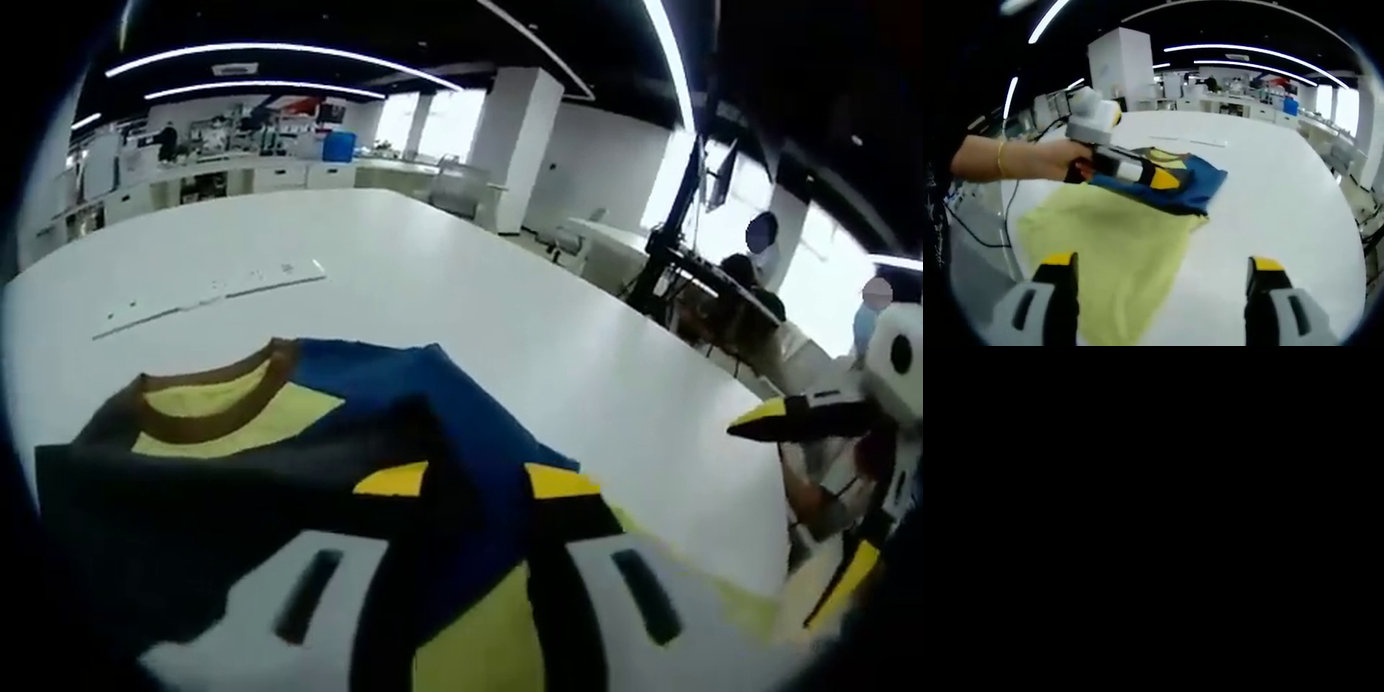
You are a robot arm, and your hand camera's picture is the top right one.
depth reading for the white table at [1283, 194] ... 242mm
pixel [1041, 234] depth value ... 222mm
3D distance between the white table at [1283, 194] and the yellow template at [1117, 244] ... 329mm
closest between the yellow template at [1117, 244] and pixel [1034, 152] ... pixel [1034, 152]
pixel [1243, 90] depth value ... 4144mm
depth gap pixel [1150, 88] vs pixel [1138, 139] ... 1807mm
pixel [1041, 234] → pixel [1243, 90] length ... 6267mm
